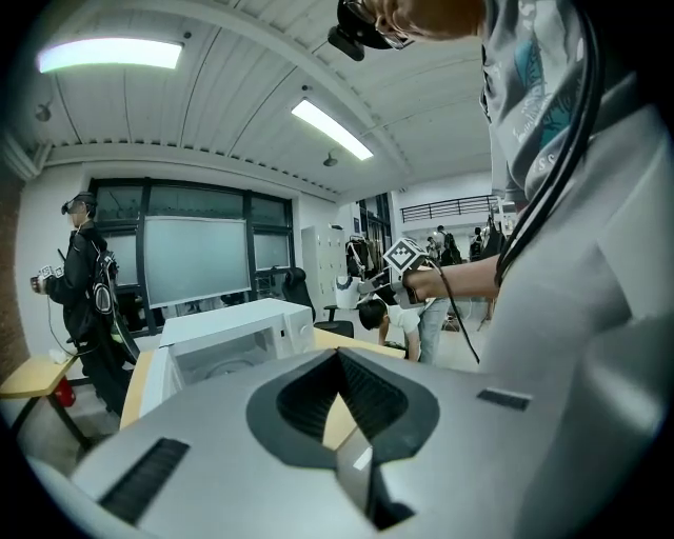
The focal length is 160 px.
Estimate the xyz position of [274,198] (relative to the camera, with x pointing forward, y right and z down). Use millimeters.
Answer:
(2829, -1201, -1414)

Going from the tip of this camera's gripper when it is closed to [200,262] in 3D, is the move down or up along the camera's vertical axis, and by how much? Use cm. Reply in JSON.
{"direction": "up", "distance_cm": 16.9}

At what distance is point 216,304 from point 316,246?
6.093 ft

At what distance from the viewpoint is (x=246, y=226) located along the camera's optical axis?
7.912 ft

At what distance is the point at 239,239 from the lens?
2.35 metres

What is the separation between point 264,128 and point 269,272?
85.73 inches

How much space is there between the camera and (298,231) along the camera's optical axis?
2.96 metres

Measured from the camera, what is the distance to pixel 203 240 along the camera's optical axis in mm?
1905

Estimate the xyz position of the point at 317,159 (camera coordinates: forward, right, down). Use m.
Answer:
(2.234, -0.295, -1.788)

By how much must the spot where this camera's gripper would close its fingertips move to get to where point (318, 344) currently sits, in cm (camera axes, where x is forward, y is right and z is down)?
(60.3, -9.1, 30.0)

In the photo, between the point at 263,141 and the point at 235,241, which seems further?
the point at 235,241

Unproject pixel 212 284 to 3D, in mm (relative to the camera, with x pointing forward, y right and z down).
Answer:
(2003, -1833, 209)

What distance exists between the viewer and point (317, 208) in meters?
3.27

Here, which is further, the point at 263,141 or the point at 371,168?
the point at 371,168

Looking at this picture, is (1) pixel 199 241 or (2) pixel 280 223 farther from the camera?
(2) pixel 280 223

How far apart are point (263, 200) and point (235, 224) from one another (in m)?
0.74

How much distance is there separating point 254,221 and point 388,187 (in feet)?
8.86

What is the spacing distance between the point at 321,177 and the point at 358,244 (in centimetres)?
185.2

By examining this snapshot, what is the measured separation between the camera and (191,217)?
1.74 m

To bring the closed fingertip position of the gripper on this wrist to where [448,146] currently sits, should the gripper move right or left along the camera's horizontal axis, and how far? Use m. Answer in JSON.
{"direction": "right", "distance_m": 1.776}

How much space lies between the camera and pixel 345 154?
2159 millimetres

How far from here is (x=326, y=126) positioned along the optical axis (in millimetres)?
1242

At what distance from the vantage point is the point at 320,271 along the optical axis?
2.77 m

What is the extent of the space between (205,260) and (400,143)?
3346 mm

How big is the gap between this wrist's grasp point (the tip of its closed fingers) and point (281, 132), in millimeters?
2367
